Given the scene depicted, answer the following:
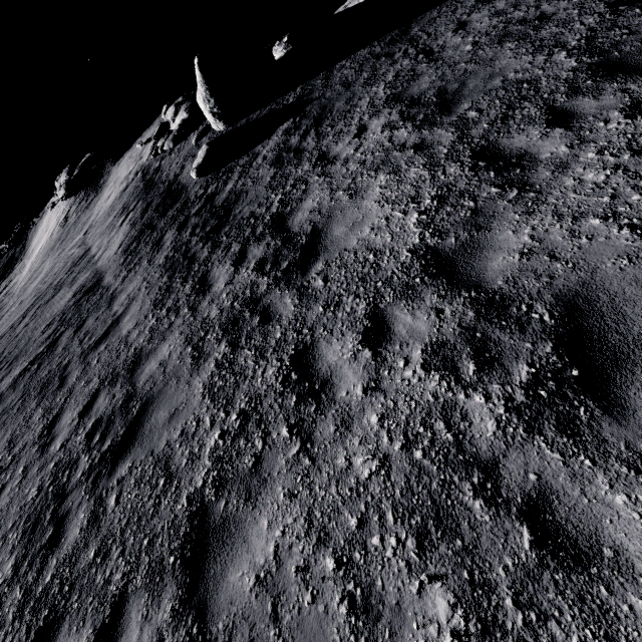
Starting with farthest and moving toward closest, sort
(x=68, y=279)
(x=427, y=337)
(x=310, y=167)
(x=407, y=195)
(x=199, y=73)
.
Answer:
(x=68, y=279), (x=199, y=73), (x=310, y=167), (x=407, y=195), (x=427, y=337)

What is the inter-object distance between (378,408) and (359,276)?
2071 mm

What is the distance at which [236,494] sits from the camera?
342 cm

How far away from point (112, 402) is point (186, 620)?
4.10 m

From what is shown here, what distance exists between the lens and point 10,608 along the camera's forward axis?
3973 millimetres

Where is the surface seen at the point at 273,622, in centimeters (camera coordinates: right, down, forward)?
(-38, 238, 253)

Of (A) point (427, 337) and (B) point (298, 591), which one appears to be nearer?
(B) point (298, 591)

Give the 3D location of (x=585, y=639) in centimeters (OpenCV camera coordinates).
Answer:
(144, 174, 175)

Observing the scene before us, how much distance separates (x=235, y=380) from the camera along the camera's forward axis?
454 centimetres

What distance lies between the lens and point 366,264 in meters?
4.71

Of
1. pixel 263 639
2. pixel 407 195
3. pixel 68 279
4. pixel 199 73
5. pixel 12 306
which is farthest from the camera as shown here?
pixel 12 306

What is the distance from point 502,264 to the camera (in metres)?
3.56

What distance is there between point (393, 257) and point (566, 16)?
634 cm

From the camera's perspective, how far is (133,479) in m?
4.32

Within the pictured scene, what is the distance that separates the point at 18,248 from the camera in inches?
1171

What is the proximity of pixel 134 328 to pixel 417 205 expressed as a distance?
21.6 ft

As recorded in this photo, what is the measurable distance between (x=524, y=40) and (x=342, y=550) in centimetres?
917

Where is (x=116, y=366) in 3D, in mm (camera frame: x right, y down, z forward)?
(-4228, 945, 6648)

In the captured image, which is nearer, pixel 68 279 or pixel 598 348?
pixel 598 348

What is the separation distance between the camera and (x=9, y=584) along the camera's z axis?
424 cm

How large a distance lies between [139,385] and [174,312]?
5.80 ft

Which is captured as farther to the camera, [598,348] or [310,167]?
[310,167]

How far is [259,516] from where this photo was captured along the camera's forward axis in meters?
3.14
